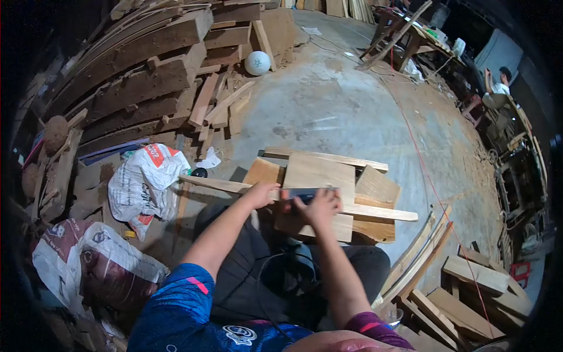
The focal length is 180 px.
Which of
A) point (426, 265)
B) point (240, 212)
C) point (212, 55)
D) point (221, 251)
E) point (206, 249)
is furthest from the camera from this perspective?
point (212, 55)

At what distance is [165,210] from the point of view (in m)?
0.654

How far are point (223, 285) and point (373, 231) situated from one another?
59.6cm

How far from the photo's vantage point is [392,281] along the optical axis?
67.0cm

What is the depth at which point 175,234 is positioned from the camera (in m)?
0.681

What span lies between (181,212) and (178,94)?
527mm

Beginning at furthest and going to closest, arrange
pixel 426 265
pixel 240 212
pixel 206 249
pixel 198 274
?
1. pixel 426 265
2. pixel 240 212
3. pixel 206 249
4. pixel 198 274

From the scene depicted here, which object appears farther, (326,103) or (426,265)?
(326,103)

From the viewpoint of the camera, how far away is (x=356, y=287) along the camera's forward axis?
0.345m

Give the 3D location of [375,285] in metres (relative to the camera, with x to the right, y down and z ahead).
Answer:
(0.287, 0.342, 0.459)

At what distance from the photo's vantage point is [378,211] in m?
0.658

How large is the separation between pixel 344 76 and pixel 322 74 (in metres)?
0.196

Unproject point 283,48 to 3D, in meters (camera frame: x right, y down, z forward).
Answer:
(-0.024, -0.995, 1.125)

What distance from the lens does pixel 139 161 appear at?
521mm

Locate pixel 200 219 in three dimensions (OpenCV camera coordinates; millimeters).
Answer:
(-263, 124, 500)

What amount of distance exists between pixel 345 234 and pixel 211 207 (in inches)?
18.71

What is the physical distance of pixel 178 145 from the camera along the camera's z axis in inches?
31.01

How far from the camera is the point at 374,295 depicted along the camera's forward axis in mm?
455

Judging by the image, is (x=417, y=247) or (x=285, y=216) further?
(x=417, y=247)

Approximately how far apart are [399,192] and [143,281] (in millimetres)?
1231

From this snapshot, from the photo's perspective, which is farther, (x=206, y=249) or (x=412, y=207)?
(x=412, y=207)

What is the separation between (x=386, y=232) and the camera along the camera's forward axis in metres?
0.671

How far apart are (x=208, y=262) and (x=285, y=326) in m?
0.200
